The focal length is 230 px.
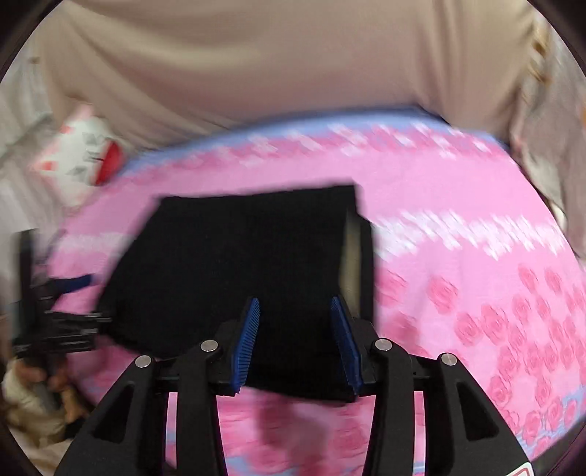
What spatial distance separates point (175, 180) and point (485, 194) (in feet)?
1.82

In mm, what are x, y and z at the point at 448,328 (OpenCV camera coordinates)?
(130, 69, 150)

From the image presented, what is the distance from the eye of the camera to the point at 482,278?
165mm

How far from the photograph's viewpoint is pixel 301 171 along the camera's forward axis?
12.95 inches

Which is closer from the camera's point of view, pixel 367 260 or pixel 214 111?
pixel 367 260

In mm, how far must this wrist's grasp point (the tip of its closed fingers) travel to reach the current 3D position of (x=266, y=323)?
47

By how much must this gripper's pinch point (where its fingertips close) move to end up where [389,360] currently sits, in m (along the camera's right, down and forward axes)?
(0.032, 0.003, -0.063)

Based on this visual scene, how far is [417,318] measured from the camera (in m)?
0.16

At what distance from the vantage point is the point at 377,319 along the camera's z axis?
0.558 feet

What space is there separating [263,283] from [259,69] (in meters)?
0.44

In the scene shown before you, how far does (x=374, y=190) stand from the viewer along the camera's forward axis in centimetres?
26.7

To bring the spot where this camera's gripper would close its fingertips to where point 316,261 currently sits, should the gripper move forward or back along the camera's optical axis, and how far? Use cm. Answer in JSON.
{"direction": "forward", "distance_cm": 6.6}

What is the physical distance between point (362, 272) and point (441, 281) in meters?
0.08

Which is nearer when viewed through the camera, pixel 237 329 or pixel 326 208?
pixel 237 329

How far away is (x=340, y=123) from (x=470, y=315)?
0.44 meters

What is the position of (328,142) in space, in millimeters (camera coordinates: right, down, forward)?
(65, -192, 387)

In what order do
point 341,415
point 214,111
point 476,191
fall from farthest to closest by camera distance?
point 214,111
point 476,191
point 341,415

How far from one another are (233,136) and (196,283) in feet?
1.54

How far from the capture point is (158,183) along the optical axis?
17.47 inches

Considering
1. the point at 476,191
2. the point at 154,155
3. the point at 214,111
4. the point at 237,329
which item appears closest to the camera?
the point at 237,329

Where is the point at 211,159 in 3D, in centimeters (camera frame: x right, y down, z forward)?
(-17.9, -19.0, 45.1)

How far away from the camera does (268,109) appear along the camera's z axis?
48.2 centimetres

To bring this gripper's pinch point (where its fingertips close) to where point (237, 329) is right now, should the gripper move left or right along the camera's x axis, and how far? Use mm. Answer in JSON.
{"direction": "left", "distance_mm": 25}

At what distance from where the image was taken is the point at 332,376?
137 mm

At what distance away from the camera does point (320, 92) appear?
1.374ft

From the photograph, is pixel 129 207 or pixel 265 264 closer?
pixel 265 264

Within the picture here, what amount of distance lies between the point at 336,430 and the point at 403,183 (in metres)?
0.28
